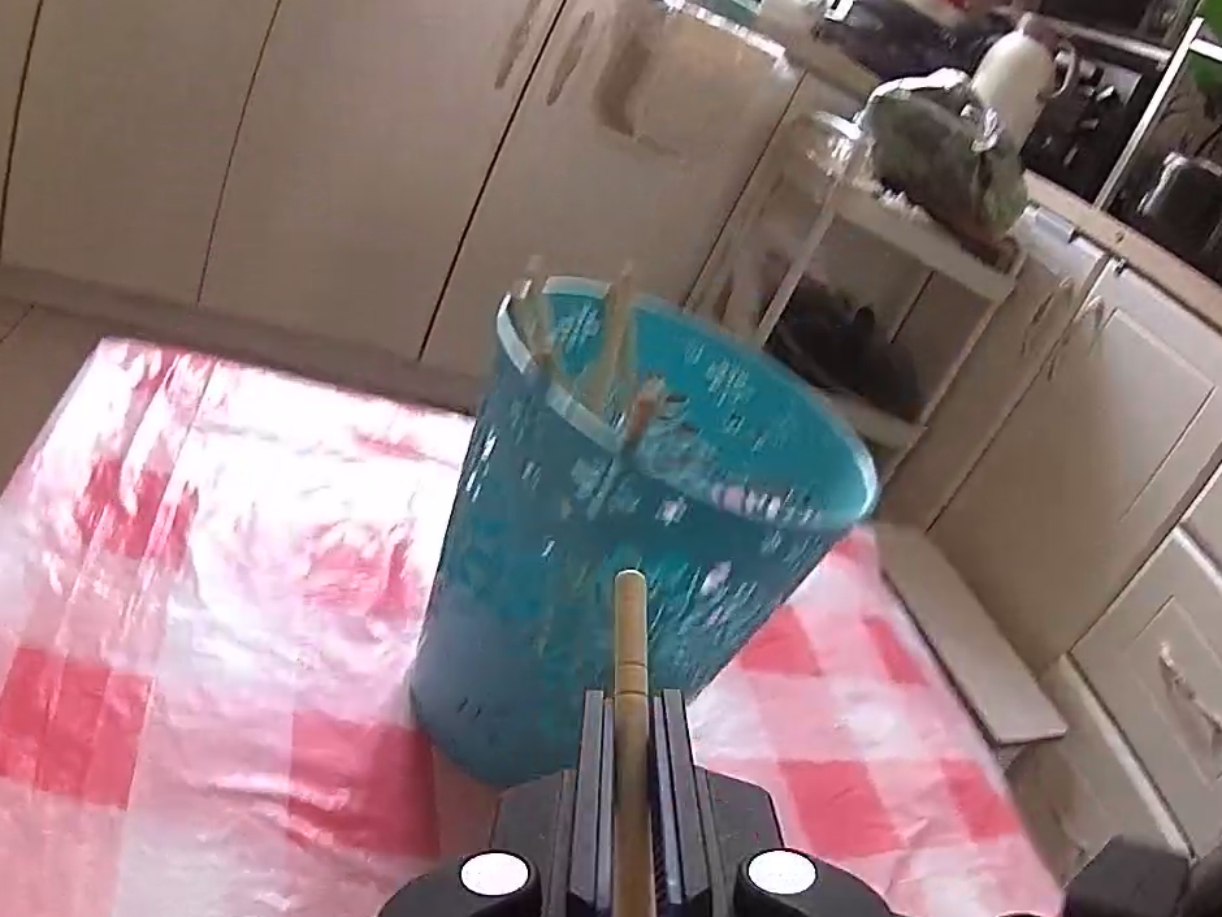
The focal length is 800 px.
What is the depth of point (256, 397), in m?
0.399
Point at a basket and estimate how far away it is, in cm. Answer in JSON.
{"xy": [787, 462], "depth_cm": 29.1}
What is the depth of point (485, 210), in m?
1.100
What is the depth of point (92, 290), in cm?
101.8
